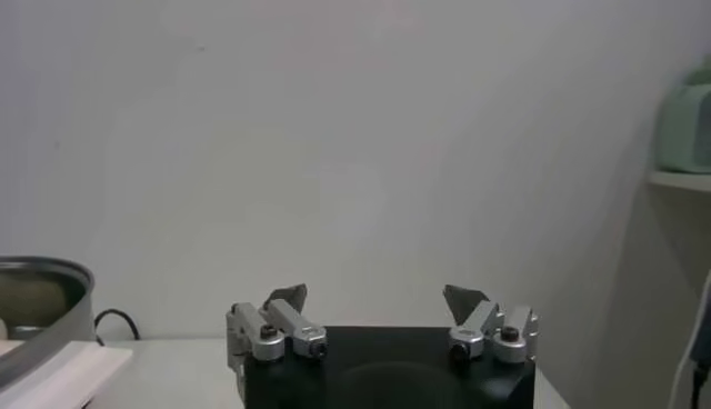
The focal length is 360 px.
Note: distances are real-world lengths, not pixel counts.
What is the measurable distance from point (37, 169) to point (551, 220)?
2.694 feet

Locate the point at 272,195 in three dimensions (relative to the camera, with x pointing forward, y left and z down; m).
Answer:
(0.577, 0.138, -0.017)

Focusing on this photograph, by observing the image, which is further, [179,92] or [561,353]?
[561,353]

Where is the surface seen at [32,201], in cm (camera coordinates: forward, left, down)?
(56.6, 51.3, -0.7)

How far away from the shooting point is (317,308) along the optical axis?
0.614m

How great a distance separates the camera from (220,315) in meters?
0.610

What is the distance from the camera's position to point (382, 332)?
0.529 feet

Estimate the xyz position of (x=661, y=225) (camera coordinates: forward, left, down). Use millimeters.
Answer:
(607, -509, 32)

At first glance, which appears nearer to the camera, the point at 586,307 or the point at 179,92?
the point at 179,92

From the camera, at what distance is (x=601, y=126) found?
572mm

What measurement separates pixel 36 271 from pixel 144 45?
0.348 meters

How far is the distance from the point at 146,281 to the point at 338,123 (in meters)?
0.408

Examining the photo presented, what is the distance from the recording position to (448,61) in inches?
21.48

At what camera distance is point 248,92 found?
0.546 metres

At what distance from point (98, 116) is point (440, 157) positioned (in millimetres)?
527

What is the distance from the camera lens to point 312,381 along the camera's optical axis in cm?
12.9

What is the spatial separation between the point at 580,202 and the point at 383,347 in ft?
1.875

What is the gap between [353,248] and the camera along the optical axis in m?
0.597

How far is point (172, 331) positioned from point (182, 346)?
0.134 feet

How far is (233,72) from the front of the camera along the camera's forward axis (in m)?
0.540

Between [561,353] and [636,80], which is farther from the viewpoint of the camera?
[561,353]
